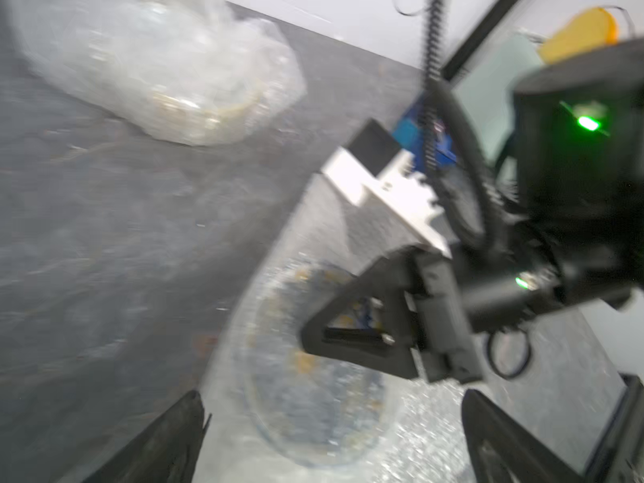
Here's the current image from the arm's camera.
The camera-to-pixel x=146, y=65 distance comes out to 19.1cm.
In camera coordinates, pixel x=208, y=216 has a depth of 24.2cm.
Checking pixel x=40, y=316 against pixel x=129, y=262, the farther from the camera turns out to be pixel x=129, y=262.
